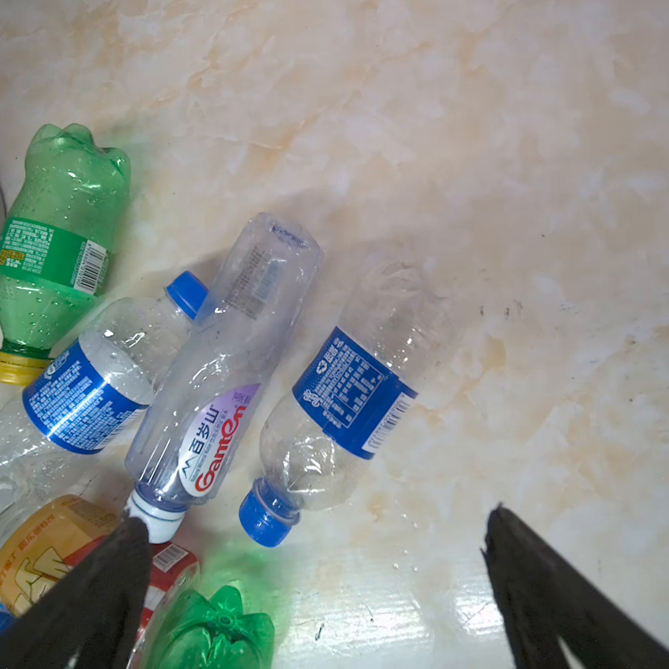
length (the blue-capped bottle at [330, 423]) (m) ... 0.175
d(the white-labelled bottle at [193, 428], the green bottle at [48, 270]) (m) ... 0.130
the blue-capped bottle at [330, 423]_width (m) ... 0.053
